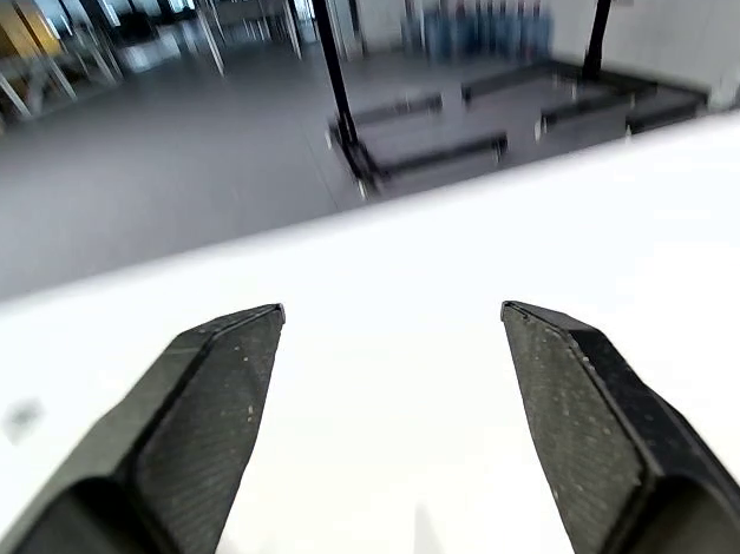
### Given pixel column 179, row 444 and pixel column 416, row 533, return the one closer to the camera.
Pixel column 179, row 444.

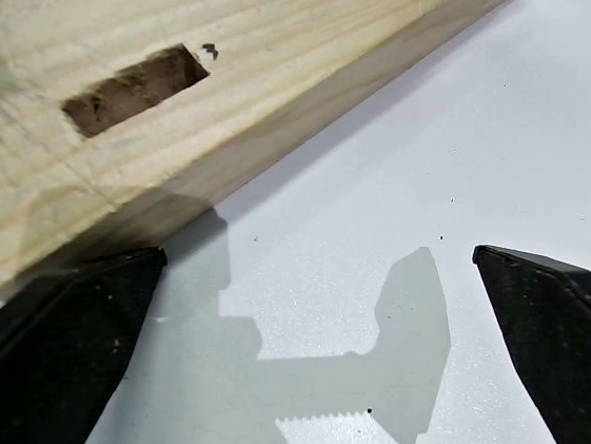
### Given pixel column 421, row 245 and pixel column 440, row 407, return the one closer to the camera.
Pixel column 440, row 407.

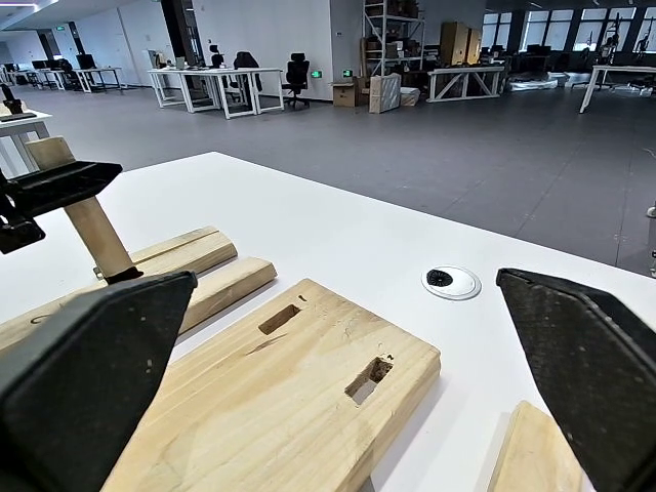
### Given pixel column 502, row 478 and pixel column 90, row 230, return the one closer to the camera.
Pixel column 502, row 478.

